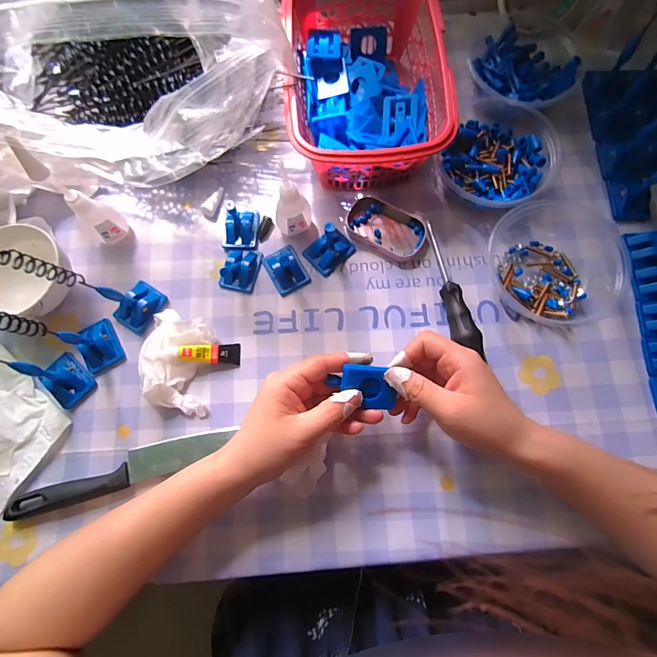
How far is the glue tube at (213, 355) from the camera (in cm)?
33.5
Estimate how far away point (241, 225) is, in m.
0.340
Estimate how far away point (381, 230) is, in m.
0.363
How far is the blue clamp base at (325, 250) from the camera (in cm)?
34.9
